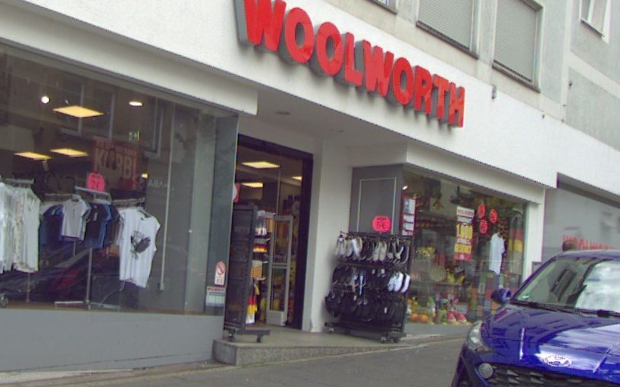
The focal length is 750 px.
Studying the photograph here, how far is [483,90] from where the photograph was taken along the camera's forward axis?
12.9 metres

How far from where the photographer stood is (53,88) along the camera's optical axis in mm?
10096

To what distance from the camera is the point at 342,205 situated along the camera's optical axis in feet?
39.5

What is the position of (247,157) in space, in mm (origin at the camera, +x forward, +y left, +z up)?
(15176, 1268, 687)

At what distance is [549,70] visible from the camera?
587 inches

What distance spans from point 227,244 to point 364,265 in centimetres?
318

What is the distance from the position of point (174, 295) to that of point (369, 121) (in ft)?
12.2

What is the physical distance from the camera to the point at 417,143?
459 inches

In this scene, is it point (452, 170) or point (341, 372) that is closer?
point (341, 372)

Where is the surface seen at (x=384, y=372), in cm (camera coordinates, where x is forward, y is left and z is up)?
(837, -78, -188)

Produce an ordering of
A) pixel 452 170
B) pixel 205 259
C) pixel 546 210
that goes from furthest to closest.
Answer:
1. pixel 546 210
2. pixel 452 170
3. pixel 205 259

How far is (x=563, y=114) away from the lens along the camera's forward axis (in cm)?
1541

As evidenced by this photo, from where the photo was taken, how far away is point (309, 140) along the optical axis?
38.0ft

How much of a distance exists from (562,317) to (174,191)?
454cm

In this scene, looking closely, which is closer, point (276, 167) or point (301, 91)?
point (301, 91)

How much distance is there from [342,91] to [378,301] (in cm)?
307

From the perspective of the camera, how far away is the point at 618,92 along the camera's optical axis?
17743mm

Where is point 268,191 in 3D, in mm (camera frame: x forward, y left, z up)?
(17342, 963, 42)

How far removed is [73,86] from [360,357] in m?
5.10

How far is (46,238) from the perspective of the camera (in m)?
7.99

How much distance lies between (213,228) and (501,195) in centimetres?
774

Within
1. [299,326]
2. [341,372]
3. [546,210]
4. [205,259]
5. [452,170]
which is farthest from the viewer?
[546,210]

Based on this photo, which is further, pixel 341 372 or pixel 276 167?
pixel 276 167
